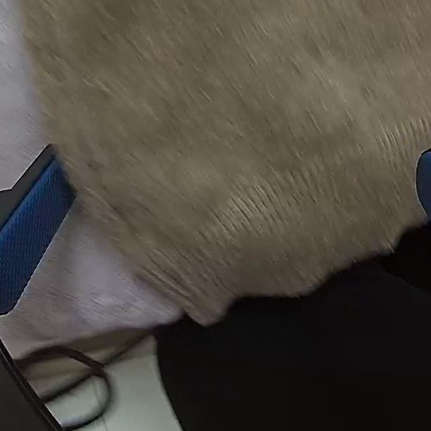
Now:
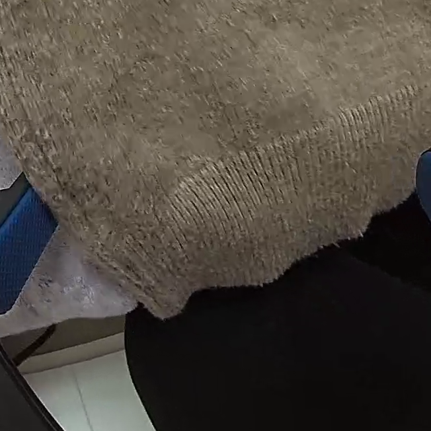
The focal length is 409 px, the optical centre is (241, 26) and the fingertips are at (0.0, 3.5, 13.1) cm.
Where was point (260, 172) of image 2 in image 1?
[303, 191]
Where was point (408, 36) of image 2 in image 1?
out of view
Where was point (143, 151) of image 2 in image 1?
[192, 173]
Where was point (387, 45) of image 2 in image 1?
[421, 72]
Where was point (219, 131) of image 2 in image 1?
[266, 153]
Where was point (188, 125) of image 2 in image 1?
[237, 149]
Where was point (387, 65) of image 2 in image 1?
[420, 91]
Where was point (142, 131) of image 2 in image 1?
[192, 156]
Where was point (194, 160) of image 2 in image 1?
[242, 181]
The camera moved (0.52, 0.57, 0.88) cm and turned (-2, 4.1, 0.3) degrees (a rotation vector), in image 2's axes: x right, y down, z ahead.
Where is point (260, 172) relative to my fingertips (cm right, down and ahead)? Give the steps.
In image 1: (303, 191)
Lens distortion: too large to triangulate
Depth ≈ 12.4 cm
Right of the camera ≈ 0.6 cm
Down from the camera ≈ 4.6 cm
Offset = (right, down, depth) - fingertips = (0.6, 4.6, 12.4) - (0.0, 3.5, 13.1) = (0.6, 1.1, -0.7) cm
Between the fingers? yes
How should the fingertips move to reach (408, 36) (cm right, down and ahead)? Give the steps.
In image 1: out of view, so can't triangulate
Depth ≈ 14.2 cm
Right of the camera ≈ 6.2 cm
Down from the camera ≈ 0.4 cm
Offset = (right, down, depth) - fingertips = (6.2, 0.4, 14.2) - (0.0, 3.5, 13.1) = (6.2, -3.1, 1.1) cm
Between the fingers? no
